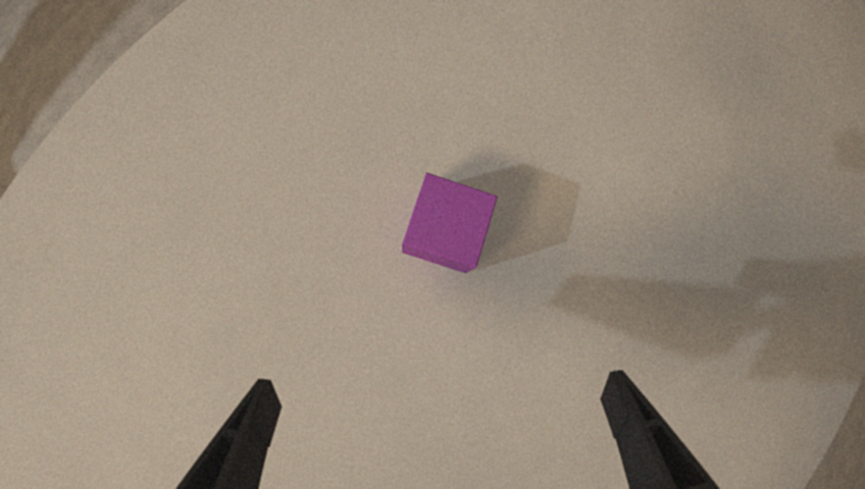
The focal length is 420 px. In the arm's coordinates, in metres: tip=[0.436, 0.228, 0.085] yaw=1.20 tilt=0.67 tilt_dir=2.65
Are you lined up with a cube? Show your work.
Cube: pixel (449, 223)
Spot straight below the gripper: (424, 362)
Offset right in the image ≈ 0.008 m
Offset up in the image ≈ 0.054 m
Image right, in the arm's axes = (cos(yaw), sin(yaw)) = (cos(1.20), sin(1.20)) = (0.362, 0.932)
Image up, in the arm's axes = (-sin(yaw), cos(yaw)) = (-0.932, 0.362)
Move = offset right · image right + offset up · image up = 0.008 · (0.362, 0.932) + 0.054 · (-0.932, 0.362) = (-0.047, 0.027) m
New position = tip + move = (0.436, 0.228) + (-0.047, 0.027) = (0.389, 0.255) m
Length of the move = √((-0.047)² + 0.027²) = 0.054 m
Lined up (within 0.02 m)? 0.054 ≥ 0.02, so no
